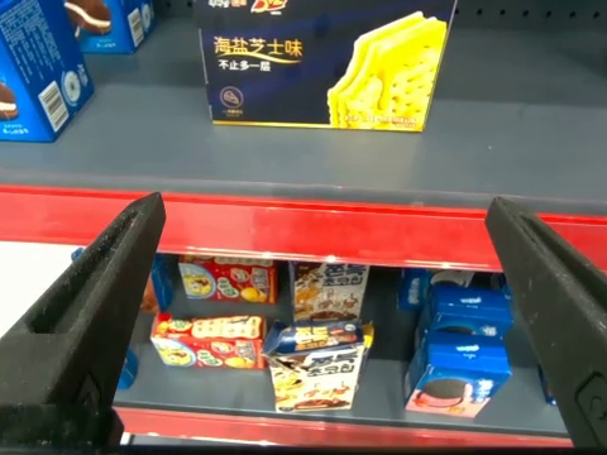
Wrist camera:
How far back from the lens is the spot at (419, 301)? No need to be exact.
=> Approximately 61 centimetres
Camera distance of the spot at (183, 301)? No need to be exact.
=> Approximately 64 centimetres
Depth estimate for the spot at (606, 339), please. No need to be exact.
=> Approximately 8 centimetres
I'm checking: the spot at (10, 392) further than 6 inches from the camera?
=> No
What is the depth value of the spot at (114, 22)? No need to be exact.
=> Approximately 35 centimetres
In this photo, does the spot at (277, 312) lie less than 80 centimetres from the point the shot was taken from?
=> Yes
